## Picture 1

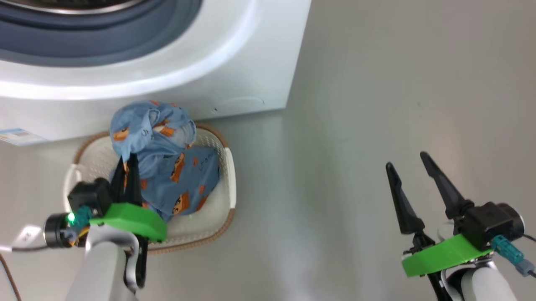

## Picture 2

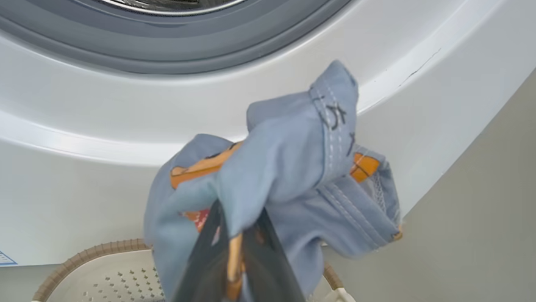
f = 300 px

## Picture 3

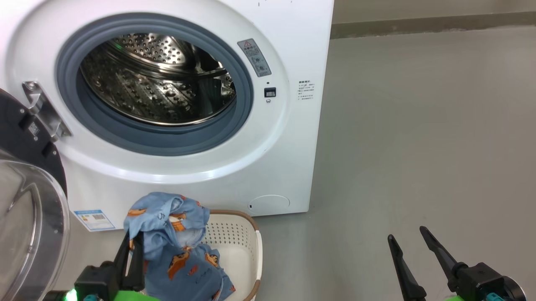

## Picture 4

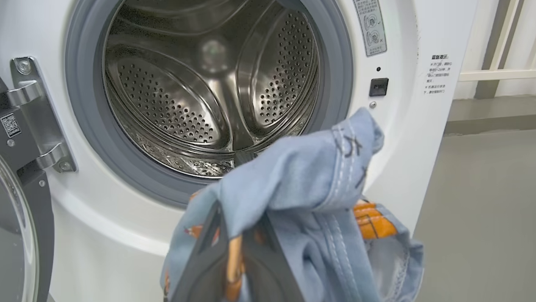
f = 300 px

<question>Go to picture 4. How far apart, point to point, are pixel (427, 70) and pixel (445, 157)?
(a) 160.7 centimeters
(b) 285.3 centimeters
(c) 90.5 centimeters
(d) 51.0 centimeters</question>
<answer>(c) 90.5 centimeters</answer>
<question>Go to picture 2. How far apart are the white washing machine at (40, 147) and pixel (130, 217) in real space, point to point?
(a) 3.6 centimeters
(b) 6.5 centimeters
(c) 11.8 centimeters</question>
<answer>(c) 11.8 centimeters</answer>
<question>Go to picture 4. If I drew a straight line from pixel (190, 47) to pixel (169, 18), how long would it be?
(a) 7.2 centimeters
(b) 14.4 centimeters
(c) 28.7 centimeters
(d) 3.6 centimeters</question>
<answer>(a) 7.2 centimeters</answer>
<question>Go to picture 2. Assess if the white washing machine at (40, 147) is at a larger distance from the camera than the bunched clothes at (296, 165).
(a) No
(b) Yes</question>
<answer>(b) Yes</answer>
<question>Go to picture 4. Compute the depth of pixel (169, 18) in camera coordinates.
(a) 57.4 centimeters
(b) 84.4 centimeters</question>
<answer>(a) 57.4 centimeters</answer>
